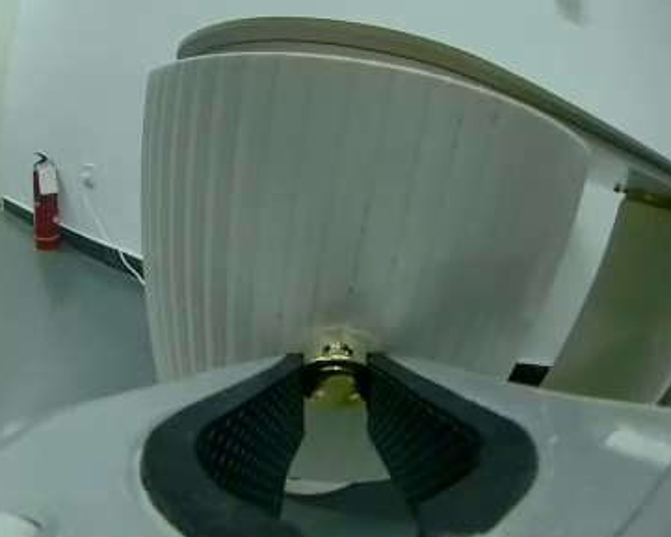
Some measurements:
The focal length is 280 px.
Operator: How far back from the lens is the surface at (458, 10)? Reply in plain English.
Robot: The picture puts the surface at (458, 10) at a depth of 21.9 inches.
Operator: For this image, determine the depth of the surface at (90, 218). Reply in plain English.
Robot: The surface at (90, 218) is at a depth of 43.5 inches.
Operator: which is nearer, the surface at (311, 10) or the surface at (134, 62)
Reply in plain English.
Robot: In the comparison between the surface at (311, 10) and the surface at (134, 62), the closer to the camera is the surface at (311, 10).
